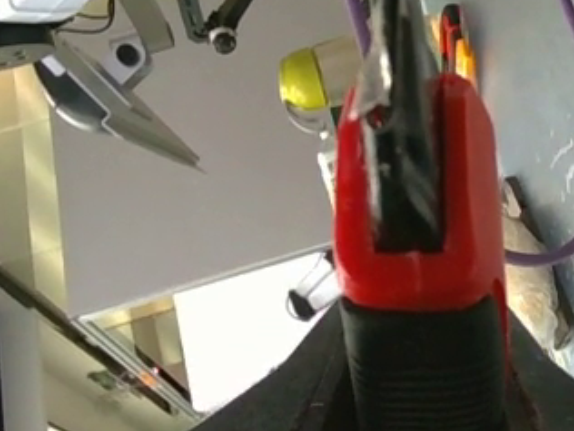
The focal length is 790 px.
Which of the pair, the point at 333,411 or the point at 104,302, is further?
the point at 104,302

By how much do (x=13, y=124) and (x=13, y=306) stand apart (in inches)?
54.49

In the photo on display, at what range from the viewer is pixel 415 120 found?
0.083 meters

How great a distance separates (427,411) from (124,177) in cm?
235.9

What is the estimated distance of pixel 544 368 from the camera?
9.6cm

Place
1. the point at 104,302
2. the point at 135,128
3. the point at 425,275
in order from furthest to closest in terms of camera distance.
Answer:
the point at 104,302, the point at 135,128, the point at 425,275

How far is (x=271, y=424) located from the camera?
0.084 meters

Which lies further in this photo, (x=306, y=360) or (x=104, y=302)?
(x=104, y=302)

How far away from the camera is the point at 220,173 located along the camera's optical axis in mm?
2303

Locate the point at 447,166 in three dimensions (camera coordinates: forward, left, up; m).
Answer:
(0.088, -0.019, 0.006)

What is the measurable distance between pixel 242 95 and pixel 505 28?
5.928ft

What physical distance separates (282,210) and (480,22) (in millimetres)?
1589

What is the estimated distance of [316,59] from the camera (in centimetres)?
80.6

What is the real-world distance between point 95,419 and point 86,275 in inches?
116.61

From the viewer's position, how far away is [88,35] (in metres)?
0.883

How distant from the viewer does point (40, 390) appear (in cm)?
439.0

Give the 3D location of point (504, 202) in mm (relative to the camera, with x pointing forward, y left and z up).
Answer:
(687, -196, 11)

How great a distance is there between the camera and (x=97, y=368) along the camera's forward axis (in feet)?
16.571

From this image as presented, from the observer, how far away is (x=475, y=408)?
93mm

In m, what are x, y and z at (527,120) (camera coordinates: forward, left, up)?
(0.585, -0.186, 0.073)

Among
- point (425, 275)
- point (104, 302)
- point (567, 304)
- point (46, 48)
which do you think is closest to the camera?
point (425, 275)

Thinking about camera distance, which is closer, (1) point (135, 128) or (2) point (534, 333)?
(2) point (534, 333)

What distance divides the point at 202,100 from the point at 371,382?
233.1 cm
